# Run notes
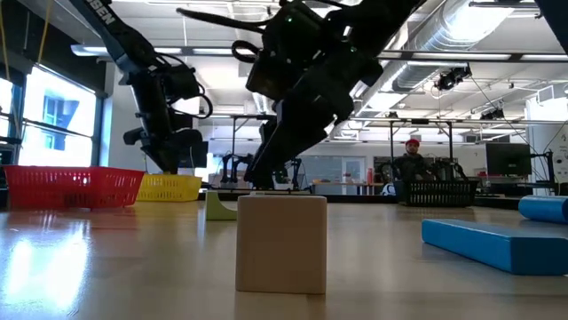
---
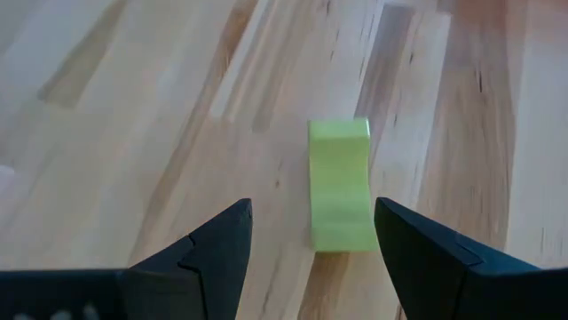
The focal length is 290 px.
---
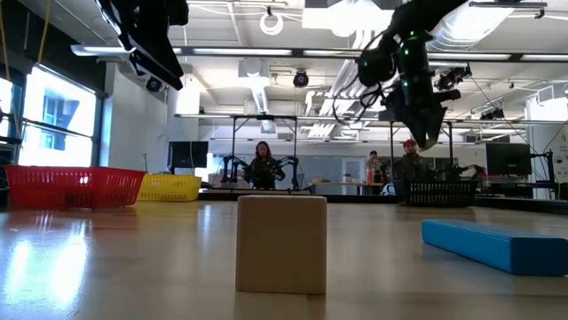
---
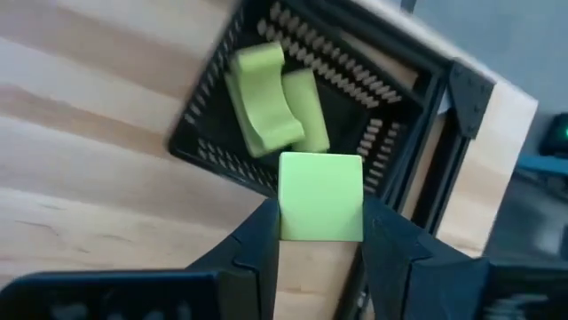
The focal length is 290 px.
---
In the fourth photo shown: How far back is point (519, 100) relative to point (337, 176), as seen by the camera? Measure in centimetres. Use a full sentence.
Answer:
Compared with point (337, 176), point (519, 100) is farther from the lens by 23.4 cm.
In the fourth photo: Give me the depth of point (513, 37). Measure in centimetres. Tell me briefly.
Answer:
Along the camera's viewing axis, point (513, 37) is 145.7 cm out.
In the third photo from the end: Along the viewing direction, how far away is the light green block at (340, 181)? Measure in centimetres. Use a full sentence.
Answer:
Relative to the camera, the light green block at (340, 181) sits at a depth of 14.3 cm.
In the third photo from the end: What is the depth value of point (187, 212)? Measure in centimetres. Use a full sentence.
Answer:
By my estimate, point (187, 212) is 15.8 cm from the camera.
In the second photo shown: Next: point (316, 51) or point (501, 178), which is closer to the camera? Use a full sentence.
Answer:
In the depth comparison of point (316, 51) and point (501, 178), the closer one is point (501, 178).
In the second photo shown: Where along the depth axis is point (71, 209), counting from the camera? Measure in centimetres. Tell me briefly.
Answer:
The z-distance from the camera to point (71, 209) is 16.4 cm.
